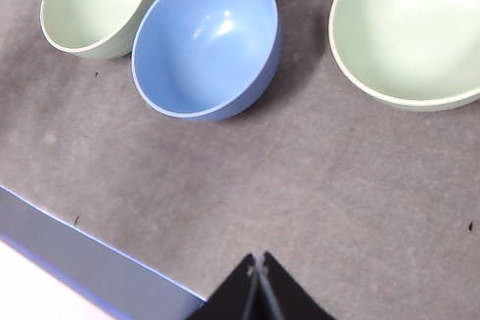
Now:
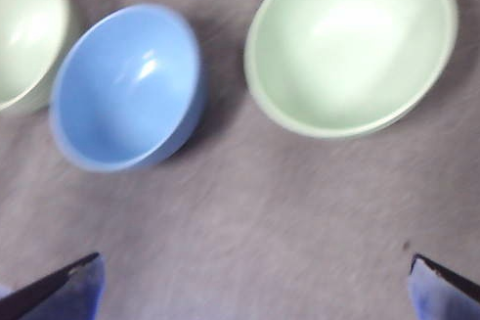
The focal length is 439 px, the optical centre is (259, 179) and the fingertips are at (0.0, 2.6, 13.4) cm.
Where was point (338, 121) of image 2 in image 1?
[414, 94]
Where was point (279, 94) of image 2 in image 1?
[355, 62]
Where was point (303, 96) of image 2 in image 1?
[379, 67]
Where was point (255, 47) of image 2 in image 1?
[336, 14]
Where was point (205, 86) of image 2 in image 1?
[280, 49]
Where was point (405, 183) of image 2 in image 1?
[477, 164]
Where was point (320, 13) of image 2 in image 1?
out of view
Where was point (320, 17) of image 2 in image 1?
out of view
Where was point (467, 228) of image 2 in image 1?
out of view
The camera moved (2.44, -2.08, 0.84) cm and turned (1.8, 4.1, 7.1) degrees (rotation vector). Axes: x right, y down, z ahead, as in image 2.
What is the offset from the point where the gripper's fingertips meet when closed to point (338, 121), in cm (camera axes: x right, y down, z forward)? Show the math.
Match in image 1: (414, 94)
Lens distortion: small
With the camera's turn undone = (414, 94) rotated by (-1.8, -4.1, -7.1) degrees = (368, 94)
Shift in x = 368 − 338 = 30 px
Pixels from centre = 368 − 259 = 109 px
Depth = (focal length × move right − pixels from centre × move ahead) ÷ shift = (439 × 2.44 − 109 × 0.84) ÷ 30 = (1071.16 − 91.56) ÷ 30 = 979.6 ÷ 30 = 32.7 cm
Right of the camera = (x − centre x) × depth ÷ focal length = (338 − 259) × 32.7 ÷ 439 = 5.9 cm
Down from the camera = (y − centre y) × depth ÷ focal length = (121 − 179) × 32.7 ÷ 439 = -4.3 cm
From the fingertips = (right, down, depth) − fingertips = (5.9, -4.3, 32.7) − (0.0, 2.6, 13.4) = (5.9, -6.9, 19.3) cm
Would the fingertips close on that exact spot? no
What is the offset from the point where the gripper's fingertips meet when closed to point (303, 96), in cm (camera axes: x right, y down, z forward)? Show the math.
Match in image 1: (379, 67)
Lens distortion: small
With the camera's turn undone = (379, 67) rotated by (-1.8, -4.1, -7.1) degrees = (332, 71)
Shift in x = 332 − 303 = 29 px
Pixels from centre = 332 − 259 = 73 px
Depth = (focal length × move right − pixels from centre × move ahead) ÷ shift = (439 × 2.44 − 73 × 0.84) ÷ 29 = (1071.16 − 61.32) ÷ 29 = 1009.84 ÷ 29 = 34.8 cm
Right of the camera = (x − centre x) × depth ÷ focal length = (303 − 259) × 34.8 ÷ 439 = 3.5 cm
Down from the camera = (y − centre y) × depth ÷ focal length = (96 − 179) × 34.8 ÷ 439 = -6.6 cm
From the fingertips = (right, down, depth) − fingertips = (3.5, -6.6, 34.8) − (0.0, 2.6, 13.4) = (3.5, -9.2, 21.4) cm
Would the fingertips close on that exact spot? no
